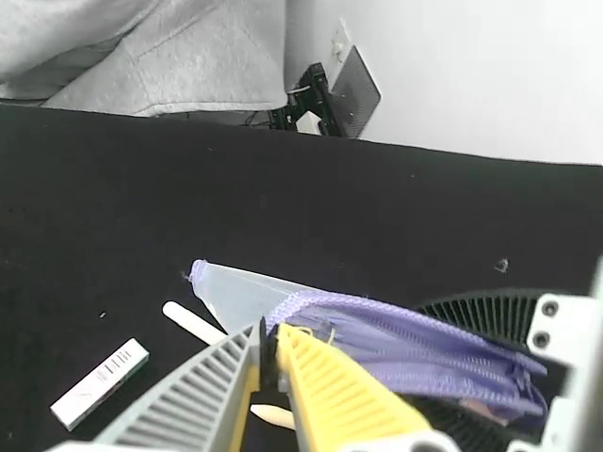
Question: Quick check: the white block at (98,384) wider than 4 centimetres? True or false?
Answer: False.

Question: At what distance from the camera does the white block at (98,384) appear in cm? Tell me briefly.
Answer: Roughly 26.7 centimetres from the viewpoint.

